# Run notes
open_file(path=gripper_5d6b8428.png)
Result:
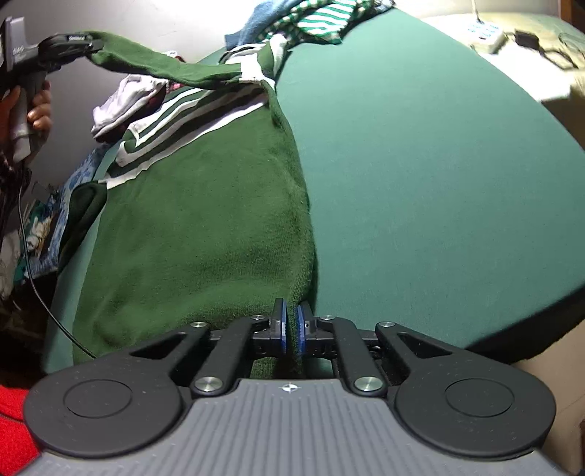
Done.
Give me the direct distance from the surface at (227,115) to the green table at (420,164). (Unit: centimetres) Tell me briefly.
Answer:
26.4 centimetres
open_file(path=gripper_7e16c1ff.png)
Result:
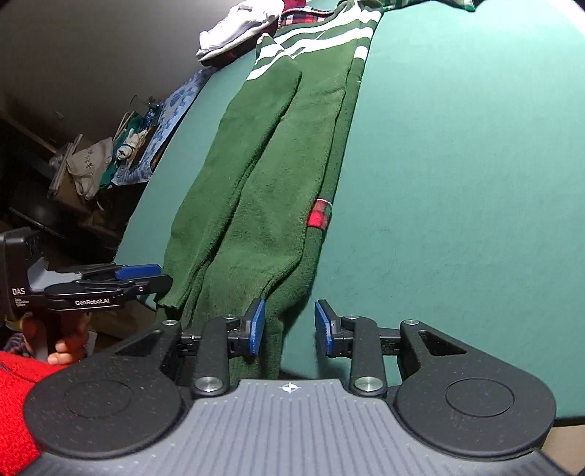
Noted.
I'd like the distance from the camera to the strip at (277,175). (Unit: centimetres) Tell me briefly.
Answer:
Looks like 23.3 centimetres.
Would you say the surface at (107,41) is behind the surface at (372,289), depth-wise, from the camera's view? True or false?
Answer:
True.
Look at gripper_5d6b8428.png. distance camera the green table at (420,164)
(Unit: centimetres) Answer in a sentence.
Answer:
I'd estimate 18.8 centimetres.
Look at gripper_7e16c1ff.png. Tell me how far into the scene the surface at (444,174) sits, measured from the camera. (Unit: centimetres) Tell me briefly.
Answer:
Roughly 16.2 centimetres.
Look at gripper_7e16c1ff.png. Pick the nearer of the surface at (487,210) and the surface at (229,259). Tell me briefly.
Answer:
Going with the surface at (487,210).
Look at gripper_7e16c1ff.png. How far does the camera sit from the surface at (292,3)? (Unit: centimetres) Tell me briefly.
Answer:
Somewhere near 45.0 centimetres.
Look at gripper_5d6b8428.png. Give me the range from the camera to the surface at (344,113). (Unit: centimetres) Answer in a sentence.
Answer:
It's roughly 25.1 centimetres from the lens.
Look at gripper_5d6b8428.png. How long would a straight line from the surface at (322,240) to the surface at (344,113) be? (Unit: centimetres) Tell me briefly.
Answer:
~14.3 centimetres
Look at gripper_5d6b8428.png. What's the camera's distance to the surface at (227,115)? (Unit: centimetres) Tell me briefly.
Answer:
About 33.9 centimetres from the camera.
